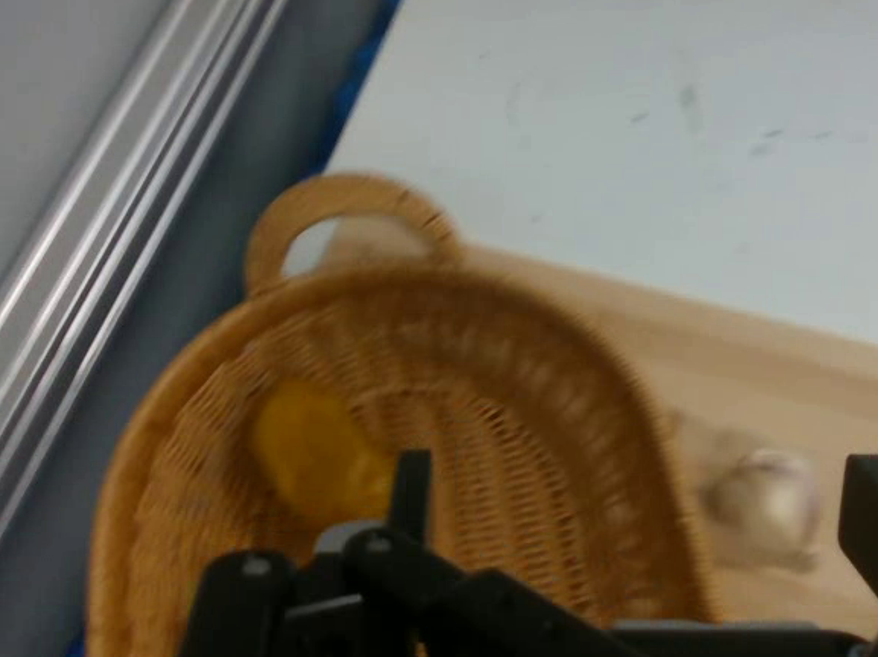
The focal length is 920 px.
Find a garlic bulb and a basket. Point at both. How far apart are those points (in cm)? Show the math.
Garlic bulb: at (761, 502), depth ≈ 44.0 cm
Basket: at (525, 388), depth ≈ 46.2 cm
Gap in the image plane ≈ 12.2 cm
Depth gap = 46.2 - 44.0 = 2.2 cm
Straight-line distance = sqrt(gap in the image plane^2 + depth gap^2) = sqrt(12.2^2 + 2.2^2) = 12.4 cm
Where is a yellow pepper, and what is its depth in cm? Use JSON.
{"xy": [312, 452], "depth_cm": 42.3}
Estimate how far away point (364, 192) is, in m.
0.424
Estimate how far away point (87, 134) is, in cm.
47.6
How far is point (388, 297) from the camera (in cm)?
45.5
